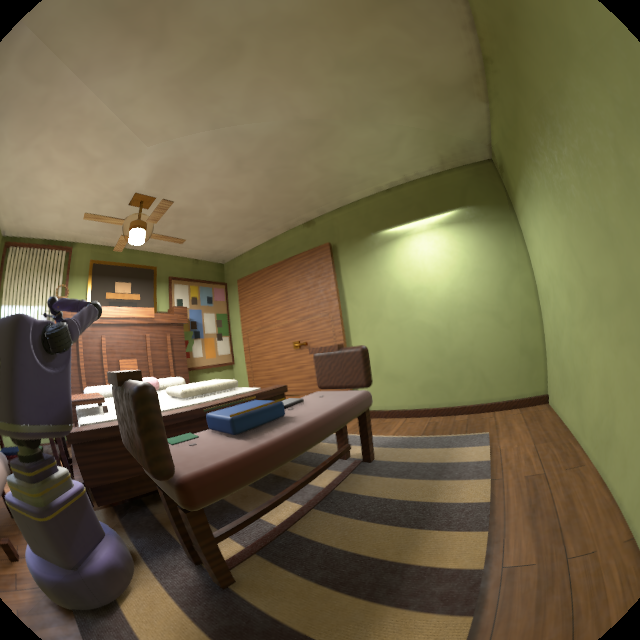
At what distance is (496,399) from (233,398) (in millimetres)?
2475

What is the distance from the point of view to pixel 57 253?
77.93 inches

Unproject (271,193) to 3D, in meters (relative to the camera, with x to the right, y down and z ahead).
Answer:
(-0.548, -1.430, 2.612)

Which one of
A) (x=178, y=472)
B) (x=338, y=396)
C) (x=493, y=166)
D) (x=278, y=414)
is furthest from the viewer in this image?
(x=493, y=166)

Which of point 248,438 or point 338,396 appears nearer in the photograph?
point 248,438

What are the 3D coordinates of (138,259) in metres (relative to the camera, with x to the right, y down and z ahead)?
(-2.752, -0.917, 3.122)

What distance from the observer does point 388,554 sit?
2.375ft

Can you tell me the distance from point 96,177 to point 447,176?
3.661 metres

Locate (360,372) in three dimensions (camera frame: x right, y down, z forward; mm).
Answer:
(291, 377, 1792)

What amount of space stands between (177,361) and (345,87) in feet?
11.866

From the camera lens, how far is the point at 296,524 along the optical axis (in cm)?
103.5

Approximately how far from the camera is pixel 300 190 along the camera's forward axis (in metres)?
2.645

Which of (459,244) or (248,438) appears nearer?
(248,438)

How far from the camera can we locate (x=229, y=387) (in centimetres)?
217.5

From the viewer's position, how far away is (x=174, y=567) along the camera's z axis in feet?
2.013

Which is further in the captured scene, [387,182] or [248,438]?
[387,182]

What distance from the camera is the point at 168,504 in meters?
0.696

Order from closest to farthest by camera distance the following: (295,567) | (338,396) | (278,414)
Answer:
1. (295,567)
2. (278,414)
3. (338,396)

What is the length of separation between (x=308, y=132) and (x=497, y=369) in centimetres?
282.8

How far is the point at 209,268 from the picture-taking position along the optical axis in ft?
13.959

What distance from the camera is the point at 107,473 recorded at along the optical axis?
841mm

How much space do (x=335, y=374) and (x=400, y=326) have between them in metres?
1.172

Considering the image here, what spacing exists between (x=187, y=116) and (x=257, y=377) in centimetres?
352.0
